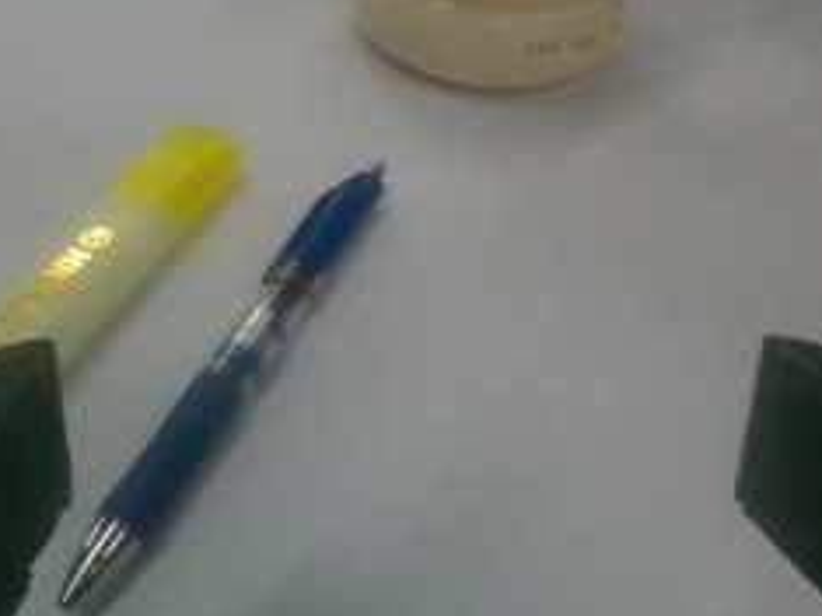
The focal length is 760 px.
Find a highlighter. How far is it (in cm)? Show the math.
Pixel: (89, 271)
Opposite edges: (39, 252), (103, 322)
Apparent span = sqrt((103 - 39)^2 + (322 - 252)^2) = 95 px
True span ≈ 2.4 cm
Depth = focal length * true span / apparent span = 760 * 2.4 / 95 = 19.2 cm
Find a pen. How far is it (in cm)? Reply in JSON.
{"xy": [134, 505], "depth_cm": 14.4}
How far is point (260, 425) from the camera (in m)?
0.169
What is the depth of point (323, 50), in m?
0.289
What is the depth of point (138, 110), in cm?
25.3
